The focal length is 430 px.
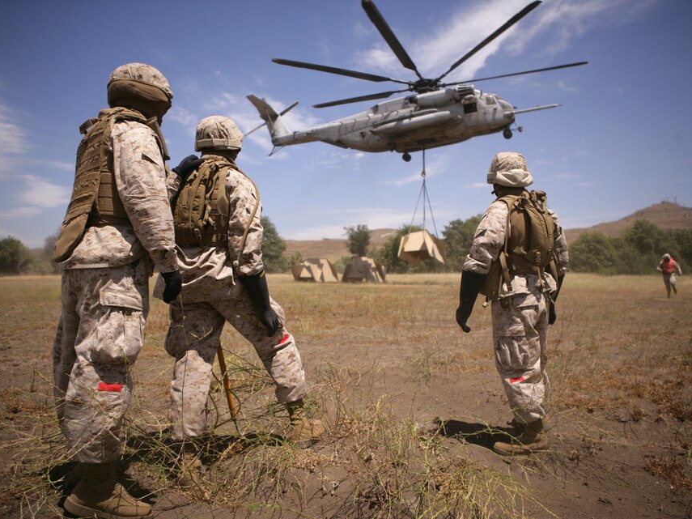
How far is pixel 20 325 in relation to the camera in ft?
23.9

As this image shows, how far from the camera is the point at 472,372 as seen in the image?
4.71 meters

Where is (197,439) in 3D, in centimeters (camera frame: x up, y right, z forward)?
(-101, -84, 242)

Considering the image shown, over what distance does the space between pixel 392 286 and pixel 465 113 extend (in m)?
9.08

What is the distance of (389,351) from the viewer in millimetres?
5799

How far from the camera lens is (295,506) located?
1.99m

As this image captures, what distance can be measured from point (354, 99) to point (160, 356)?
10.0 metres

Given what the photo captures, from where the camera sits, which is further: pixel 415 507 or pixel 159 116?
pixel 159 116

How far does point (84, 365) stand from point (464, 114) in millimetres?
14777

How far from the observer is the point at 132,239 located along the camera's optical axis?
2.11 meters

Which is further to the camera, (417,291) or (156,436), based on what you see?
(417,291)

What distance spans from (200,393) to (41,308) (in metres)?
9.53

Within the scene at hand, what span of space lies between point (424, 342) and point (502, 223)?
3970 millimetres

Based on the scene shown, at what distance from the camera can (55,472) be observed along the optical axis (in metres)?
2.31

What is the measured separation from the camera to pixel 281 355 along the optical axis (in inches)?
102

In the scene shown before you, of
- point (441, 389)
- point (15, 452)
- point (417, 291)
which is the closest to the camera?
point (15, 452)

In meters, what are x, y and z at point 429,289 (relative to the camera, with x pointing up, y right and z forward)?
(-1.27, 3.53, 18.19)

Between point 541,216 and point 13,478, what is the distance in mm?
3362

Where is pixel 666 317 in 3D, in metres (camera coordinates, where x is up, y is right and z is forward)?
(-1.22, 6.72, 9.00)

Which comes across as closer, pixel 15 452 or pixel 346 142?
pixel 15 452

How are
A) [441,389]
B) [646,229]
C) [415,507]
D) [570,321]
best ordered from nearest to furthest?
[415,507] → [441,389] → [570,321] → [646,229]

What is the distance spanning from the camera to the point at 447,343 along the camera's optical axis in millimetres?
6355

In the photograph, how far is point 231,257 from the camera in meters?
2.44
